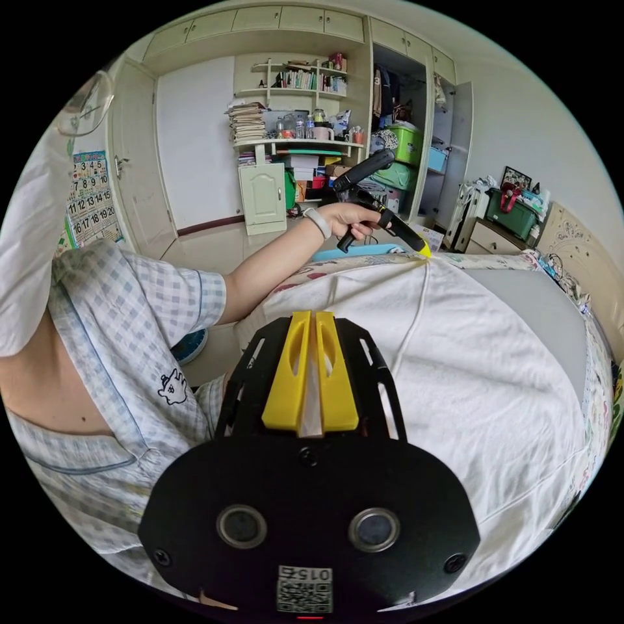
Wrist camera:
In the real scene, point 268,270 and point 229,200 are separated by 246.2 centimeters, point to point.
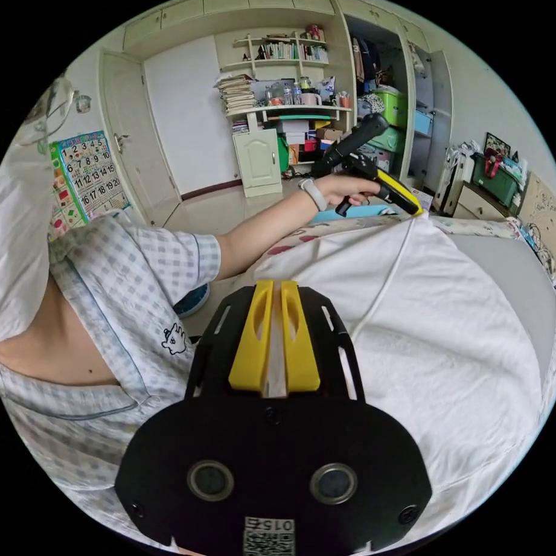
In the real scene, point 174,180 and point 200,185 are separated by 41.3 centimeters, point to point.
